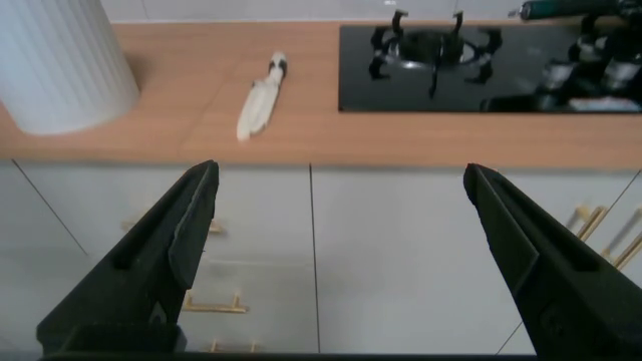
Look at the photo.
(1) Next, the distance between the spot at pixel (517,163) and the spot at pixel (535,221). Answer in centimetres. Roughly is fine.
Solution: About 35 centimetres apart.
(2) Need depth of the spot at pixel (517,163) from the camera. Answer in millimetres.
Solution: Roughly 401 millimetres from the viewpoint.
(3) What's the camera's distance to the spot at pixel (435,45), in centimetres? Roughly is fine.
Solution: The camera is 59 centimetres from the spot at pixel (435,45).
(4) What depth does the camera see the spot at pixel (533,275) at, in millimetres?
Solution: Its depth is about 91 millimetres.
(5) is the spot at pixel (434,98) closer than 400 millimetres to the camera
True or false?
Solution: false
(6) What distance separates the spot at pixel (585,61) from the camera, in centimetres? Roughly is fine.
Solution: 53 centimetres, roughly.
